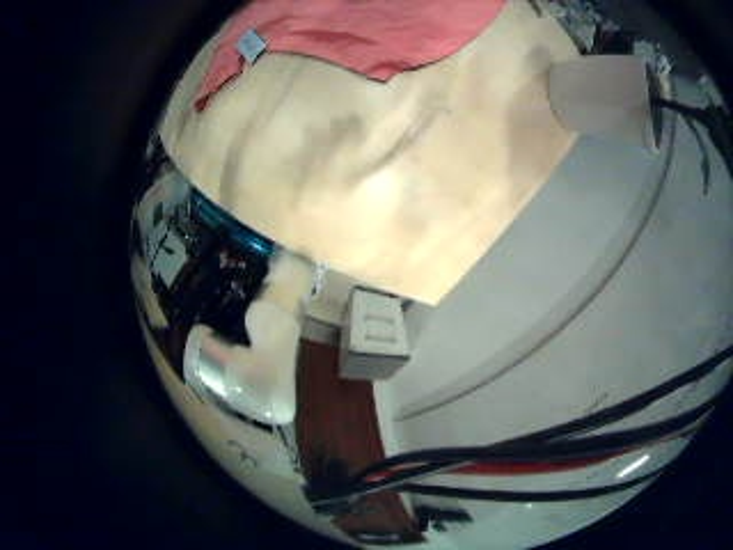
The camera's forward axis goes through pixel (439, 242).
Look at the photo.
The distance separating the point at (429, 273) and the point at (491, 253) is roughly 63.8 cm.
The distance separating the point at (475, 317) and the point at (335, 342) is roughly 139.6 cm.
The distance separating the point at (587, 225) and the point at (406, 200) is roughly 75.9 cm.
